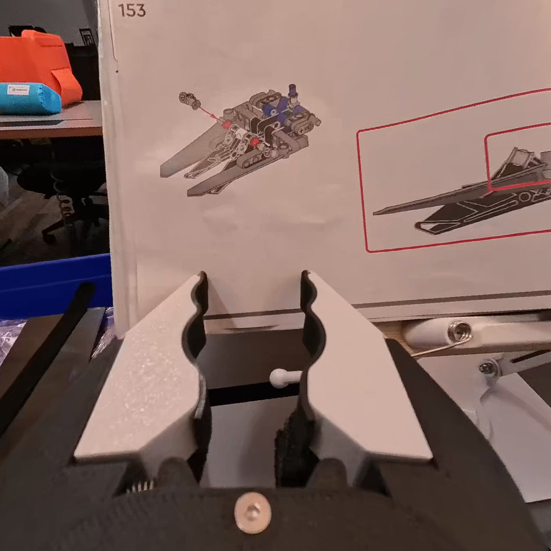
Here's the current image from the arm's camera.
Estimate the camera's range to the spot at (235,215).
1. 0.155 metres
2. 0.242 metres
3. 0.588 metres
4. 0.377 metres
1. 0.155 metres
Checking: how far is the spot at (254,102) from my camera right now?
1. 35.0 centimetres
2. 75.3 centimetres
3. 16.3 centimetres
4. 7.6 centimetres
3. 16.3 centimetres
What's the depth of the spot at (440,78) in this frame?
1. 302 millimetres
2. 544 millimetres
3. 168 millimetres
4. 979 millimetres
3. 168 millimetres
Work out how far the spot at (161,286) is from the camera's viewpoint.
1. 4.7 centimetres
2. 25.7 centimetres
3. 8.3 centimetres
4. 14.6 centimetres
4. 14.6 centimetres
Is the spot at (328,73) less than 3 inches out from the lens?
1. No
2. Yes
1. No
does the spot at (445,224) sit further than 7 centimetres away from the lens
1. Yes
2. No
1. Yes
